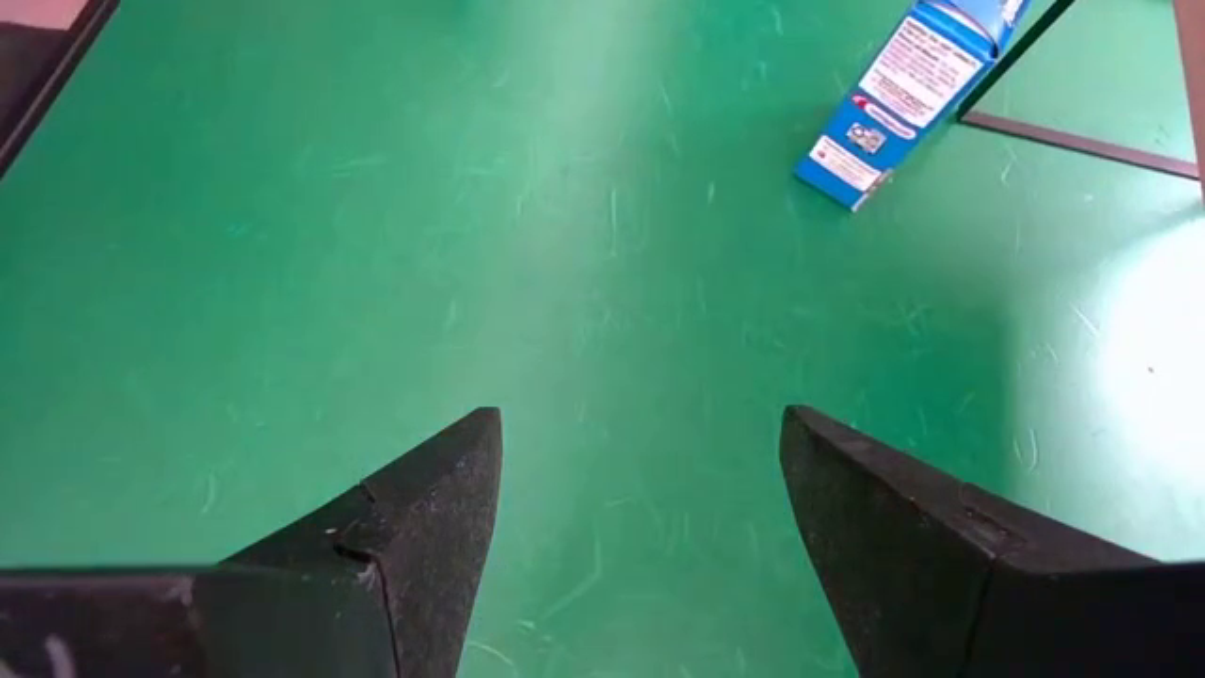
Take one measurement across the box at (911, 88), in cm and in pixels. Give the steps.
Actual span ≈ 3.9 cm
Opposite edges: (874, 60), (944, 112)
Span in the image = √((944 − 874)² + (112 − 60)²) = 87 px
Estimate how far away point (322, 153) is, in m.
0.336
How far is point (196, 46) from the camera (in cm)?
35.2
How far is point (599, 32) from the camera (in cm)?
38.3
